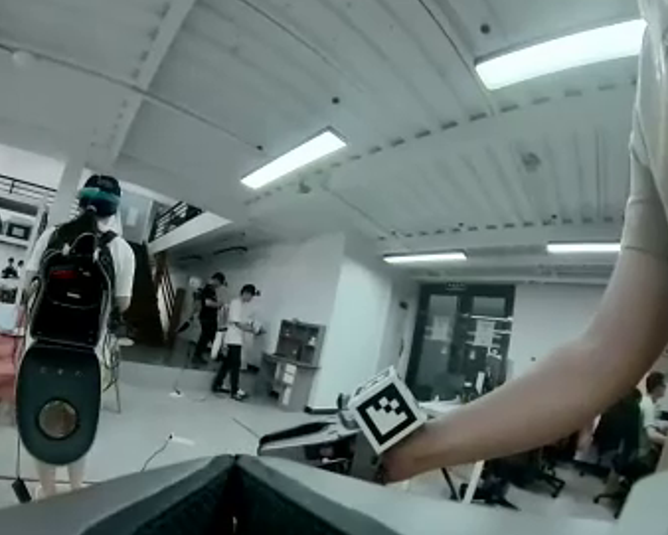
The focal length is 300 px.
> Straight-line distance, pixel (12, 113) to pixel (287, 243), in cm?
That's roughly 443.4 centimetres.
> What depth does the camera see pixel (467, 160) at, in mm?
Somewhere near 2839 millimetres.
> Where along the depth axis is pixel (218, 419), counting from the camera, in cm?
It's roughly 272.6 centimetres from the lens.
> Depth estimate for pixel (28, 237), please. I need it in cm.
Close to 197.9 centimetres.
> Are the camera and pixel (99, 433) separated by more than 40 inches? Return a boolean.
true
